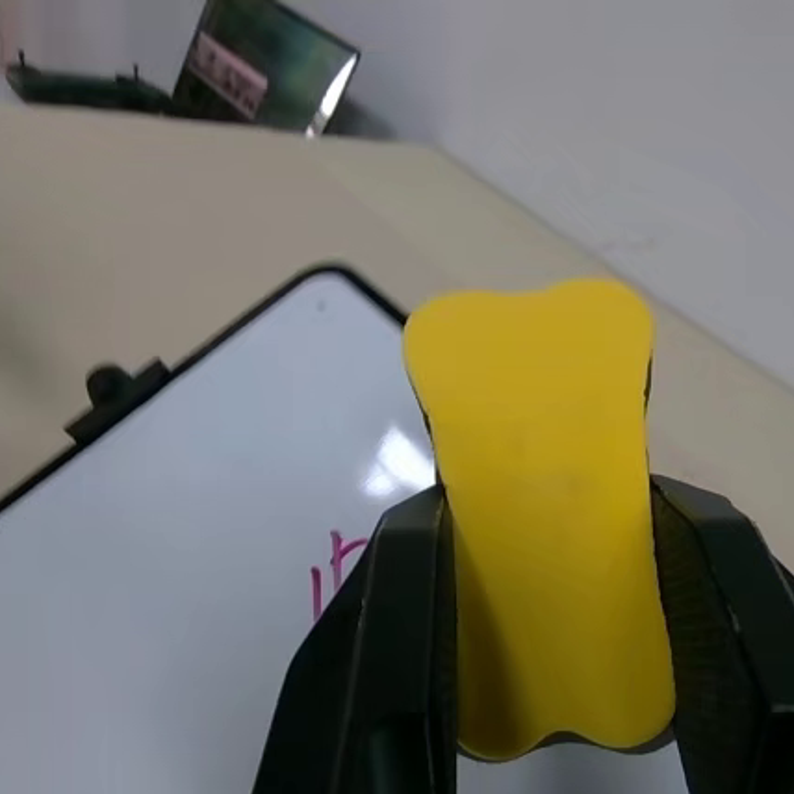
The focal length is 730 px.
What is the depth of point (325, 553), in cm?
18.5
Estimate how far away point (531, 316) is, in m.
0.10
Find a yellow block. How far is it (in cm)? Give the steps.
Location: (529, 381)
Endpoints: (525, 296), (560, 729)
Apparent span = sqrt((560 - 525)**2 + (729 - 296)**2) = 434 px
Actual span ~ 5.7 cm
Distance from the camera = focal length * actual span / apparent span = 730 * 5.7 / 434 = 9.6 cm
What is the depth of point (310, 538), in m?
0.19
